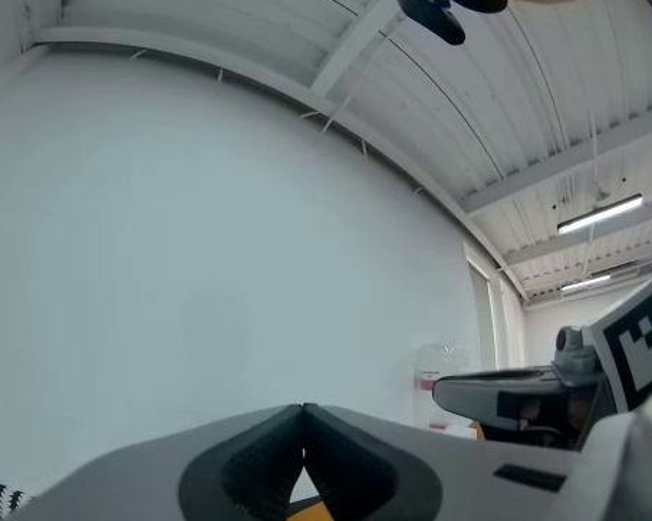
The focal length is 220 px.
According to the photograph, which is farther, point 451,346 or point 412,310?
point 412,310

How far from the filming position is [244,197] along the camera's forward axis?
882mm

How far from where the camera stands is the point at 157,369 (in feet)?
1.532

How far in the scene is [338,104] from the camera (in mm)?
1325

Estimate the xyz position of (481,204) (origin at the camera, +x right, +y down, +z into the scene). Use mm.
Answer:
(1628, -629, 2079)

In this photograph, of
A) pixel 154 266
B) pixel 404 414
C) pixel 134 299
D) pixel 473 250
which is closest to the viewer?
pixel 134 299

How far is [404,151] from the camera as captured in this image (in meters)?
1.740

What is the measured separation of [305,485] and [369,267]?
3.471ft

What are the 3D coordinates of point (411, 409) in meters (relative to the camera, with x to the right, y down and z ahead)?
(0.503, 0.807, 1.003)

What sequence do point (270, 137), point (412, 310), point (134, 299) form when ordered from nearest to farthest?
point (134, 299), point (270, 137), point (412, 310)

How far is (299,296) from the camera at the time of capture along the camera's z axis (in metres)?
0.856

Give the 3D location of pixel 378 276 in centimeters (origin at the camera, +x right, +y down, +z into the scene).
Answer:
(29.2, 8.4, 120.1)

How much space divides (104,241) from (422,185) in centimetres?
220.7

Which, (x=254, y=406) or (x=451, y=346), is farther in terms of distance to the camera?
(x=451, y=346)

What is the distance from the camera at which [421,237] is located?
1.713 meters

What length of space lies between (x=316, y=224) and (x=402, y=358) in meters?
0.848

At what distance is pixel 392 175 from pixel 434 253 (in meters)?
0.733

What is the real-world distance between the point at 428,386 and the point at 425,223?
136.4 cm

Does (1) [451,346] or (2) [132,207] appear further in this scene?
(1) [451,346]

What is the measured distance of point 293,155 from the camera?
1.174 metres

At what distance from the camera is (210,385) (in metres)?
0.539

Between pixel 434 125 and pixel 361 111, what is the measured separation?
599 millimetres

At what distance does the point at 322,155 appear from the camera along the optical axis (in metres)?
1.334
